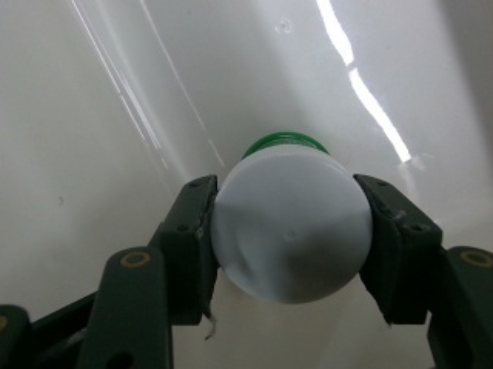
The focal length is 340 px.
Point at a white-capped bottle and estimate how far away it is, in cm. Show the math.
Pixel: (290, 226)
Edges: (233, 171), (348, 281)
Apparent size = sqrt((348 - 233)^2 + (281 - 171)^2) = 159 px
Actual size: about 4.0 cm
Depth = focal length * actual size / apparent size = 340 * 4.0 / 159 = 8.6 cm
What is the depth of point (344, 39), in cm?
13.2
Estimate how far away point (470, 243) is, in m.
0.148
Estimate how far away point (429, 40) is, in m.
0.130
